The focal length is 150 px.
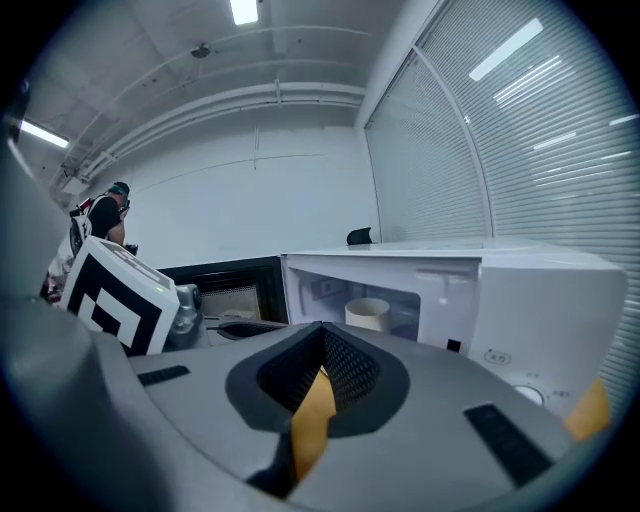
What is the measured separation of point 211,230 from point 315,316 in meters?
1.922

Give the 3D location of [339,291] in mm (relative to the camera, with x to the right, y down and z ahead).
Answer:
(58, 124, 473)

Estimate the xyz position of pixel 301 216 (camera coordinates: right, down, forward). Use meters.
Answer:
(-0.245, -0.448, 1.818)

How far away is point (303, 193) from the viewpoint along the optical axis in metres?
1.816

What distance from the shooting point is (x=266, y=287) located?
342mm

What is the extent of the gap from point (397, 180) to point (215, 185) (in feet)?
7.045

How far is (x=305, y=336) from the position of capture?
3.37 inches

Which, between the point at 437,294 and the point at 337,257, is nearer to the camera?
the point at 437,294

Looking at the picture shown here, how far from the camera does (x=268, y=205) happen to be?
69.44 inches

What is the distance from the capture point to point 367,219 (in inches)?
74.52

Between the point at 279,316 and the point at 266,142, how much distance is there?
2269mm

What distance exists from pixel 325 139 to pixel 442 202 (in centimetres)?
179.7

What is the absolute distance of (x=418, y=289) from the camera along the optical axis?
11.1 cm

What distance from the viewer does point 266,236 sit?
1.768 m

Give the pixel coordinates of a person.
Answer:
(105, 214)

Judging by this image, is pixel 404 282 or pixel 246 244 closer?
pixel 404 282

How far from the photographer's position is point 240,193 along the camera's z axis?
67.38 inches

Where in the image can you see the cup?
[369, 312]
